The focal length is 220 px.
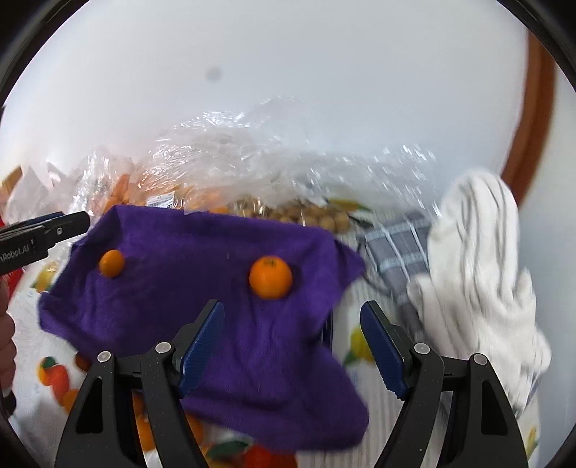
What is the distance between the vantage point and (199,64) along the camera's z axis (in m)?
0.230

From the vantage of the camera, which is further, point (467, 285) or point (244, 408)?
point (467, 285)

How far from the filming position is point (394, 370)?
2.57 inches

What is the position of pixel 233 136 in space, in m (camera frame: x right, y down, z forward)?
(-0.078, -0.145, 0.265)

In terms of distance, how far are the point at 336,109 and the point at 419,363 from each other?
1.075 ft

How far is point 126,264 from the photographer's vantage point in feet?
0.744

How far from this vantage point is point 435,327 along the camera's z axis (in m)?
0.164

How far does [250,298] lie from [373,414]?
0.165 metres

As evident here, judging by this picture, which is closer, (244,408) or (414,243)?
(244,408)

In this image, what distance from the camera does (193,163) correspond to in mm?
280

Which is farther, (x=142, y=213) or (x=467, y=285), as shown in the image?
(x=142, y=213)

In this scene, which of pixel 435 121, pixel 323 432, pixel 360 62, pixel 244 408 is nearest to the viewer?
pixel 323 432

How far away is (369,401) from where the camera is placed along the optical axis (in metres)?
0.152

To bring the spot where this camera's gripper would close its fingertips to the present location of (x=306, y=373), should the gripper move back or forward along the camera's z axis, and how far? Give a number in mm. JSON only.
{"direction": "forward", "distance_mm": 32}

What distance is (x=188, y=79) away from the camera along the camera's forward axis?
24.6 cm

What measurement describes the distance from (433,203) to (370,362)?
21.9 centimetres

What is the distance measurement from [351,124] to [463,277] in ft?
0.855

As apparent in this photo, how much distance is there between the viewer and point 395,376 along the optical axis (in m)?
0.064

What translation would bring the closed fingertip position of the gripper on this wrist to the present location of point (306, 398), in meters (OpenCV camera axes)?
(0.010, 0.081, 0.010)

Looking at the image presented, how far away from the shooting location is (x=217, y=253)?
25.6 centimetres

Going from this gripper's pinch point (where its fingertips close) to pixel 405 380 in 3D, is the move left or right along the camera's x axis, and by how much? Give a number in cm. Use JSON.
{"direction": "right", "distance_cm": 3.8}

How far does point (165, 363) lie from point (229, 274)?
0.177 m

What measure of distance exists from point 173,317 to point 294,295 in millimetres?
126

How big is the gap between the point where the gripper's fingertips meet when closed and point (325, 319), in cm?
6.3

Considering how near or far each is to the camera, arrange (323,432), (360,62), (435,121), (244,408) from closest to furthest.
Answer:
(323,432), (244,408), (360,62), (435,121)

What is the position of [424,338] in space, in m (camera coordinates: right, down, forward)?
(0.126, 0.090, 0.170)

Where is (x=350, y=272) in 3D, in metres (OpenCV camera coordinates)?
(0.067, 0.032, 0.250)
